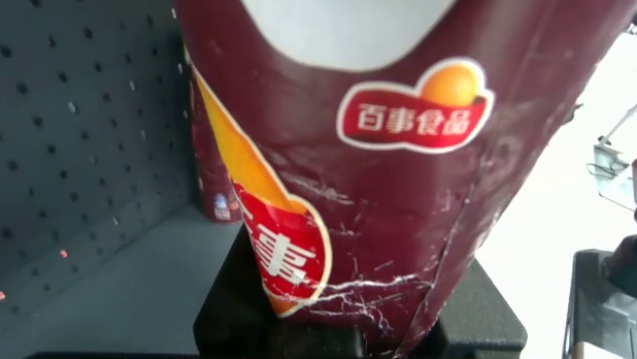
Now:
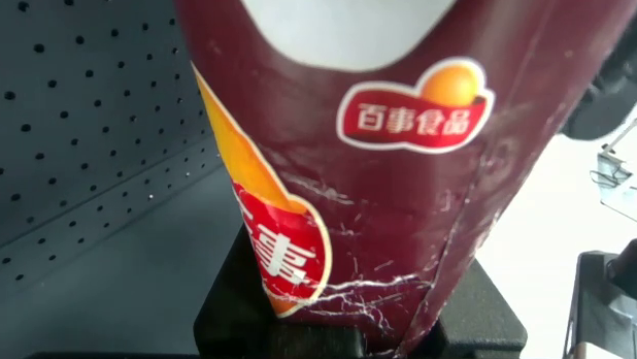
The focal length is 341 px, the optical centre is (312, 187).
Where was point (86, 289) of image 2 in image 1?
[83, 316]
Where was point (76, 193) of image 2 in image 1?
[70, 221]
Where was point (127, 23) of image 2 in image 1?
[112, 54]
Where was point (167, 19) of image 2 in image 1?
[152, 46]
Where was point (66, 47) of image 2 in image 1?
[52, 83]
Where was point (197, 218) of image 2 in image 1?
[192, 237]
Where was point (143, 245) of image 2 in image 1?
[139, 267]
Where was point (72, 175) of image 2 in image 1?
[65, 205]
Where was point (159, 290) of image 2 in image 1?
[156, 313]
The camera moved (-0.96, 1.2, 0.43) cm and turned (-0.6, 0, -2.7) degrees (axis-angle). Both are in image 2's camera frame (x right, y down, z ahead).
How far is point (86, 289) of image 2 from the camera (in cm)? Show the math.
Match in image 1: (83, 316)
Lens distortion: small
Without the rotation = (83, 316) rotated by (0.6, 0, 2.7) degrees = (78, 301)
Parallax in y = 301 − 289 = 12 px
Pixels from centre = 301 − 187 = 114 px
Depth = (focal length × move down − pixels from centre × move ahead) / parallax = (341 × 1.2 − 114 × 0.43) / 12 = (409.2 − 49.02) / 12 = 360.18 / 12 = 30.0 cm
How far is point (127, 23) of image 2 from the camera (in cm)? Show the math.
Match in image 1: (112, 54)
Lens distortion: small
Without the rotation = (112, 54) rotated by (0.6, 0, 2.7) degrees = (118, 41)
Parallax in y = 41 − 23 = 18 px
Pixels from centre = 41 − 187 = -146 px
Depth = (focal length × move down − pixels from centre × move ahead) / parallax = (341 × 1.2 − (-146) × 0.43) / 18 = (409.2 − (-62.78)) / 18 = 471.98 / 18 = 26.2 cm
